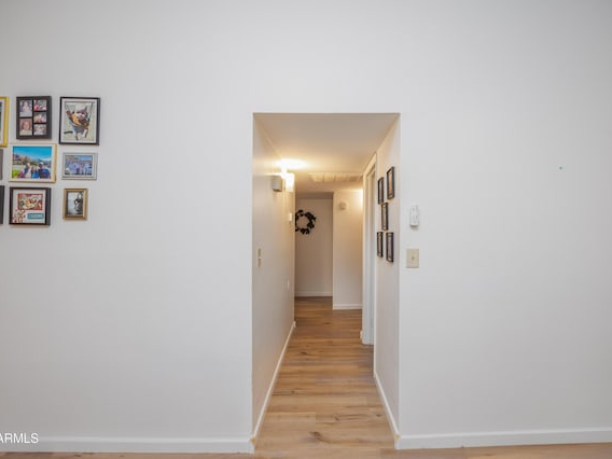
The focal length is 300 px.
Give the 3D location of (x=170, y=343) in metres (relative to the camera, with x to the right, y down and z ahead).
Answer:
(-0.80, 0.67, 1.80)

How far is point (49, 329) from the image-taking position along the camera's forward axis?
1.80 metres

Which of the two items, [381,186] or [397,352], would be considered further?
[381,186]

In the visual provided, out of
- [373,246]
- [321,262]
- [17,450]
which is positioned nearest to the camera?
[17,450]

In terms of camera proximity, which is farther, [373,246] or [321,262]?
[321,262]

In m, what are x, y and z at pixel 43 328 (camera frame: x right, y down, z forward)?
(-1.55, 0.58, 1.79)

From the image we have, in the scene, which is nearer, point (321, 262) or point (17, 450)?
point (17, 450)

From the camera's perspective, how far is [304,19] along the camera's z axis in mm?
1807

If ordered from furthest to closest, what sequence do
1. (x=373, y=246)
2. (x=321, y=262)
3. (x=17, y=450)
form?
(x=321, y=262) → (x=373, y=246) → (x=17, y=450)

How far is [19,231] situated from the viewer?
1789 mm

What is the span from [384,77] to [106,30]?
5.48ft

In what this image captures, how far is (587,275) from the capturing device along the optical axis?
1829 mm

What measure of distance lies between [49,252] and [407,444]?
7.87ft

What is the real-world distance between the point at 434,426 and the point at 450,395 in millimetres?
204

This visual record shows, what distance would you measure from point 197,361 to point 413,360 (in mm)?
1283

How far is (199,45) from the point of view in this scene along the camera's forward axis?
180 centimetres

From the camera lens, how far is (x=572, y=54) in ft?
5.98

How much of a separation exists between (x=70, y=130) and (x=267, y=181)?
4.03ft

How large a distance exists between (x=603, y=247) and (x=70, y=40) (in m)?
3.42

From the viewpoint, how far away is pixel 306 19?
181cm

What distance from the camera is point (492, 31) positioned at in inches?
71.2

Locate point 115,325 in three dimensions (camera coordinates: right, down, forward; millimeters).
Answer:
(-1124, 570, 1797)

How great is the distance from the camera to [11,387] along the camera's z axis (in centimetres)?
179
